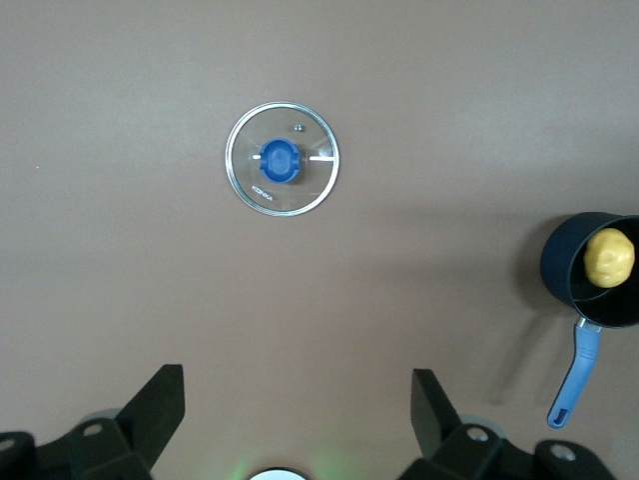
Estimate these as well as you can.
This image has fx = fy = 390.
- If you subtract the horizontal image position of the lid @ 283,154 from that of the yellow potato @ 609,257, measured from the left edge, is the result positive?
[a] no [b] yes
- b
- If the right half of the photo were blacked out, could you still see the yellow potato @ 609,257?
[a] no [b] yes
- a
